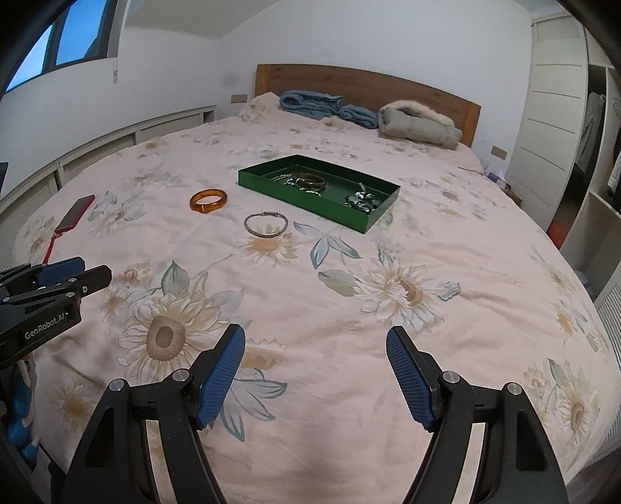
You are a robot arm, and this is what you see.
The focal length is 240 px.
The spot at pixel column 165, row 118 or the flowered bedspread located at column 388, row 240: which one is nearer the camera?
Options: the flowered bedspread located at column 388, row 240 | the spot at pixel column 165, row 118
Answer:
the flowered bedspread located at column 388, row 240
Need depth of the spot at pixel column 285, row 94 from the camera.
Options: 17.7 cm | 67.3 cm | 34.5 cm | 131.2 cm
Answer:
131.2 cm
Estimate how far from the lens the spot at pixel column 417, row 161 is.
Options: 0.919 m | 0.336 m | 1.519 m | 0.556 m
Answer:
0.919 m
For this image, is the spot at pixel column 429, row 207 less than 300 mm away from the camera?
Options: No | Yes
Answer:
No
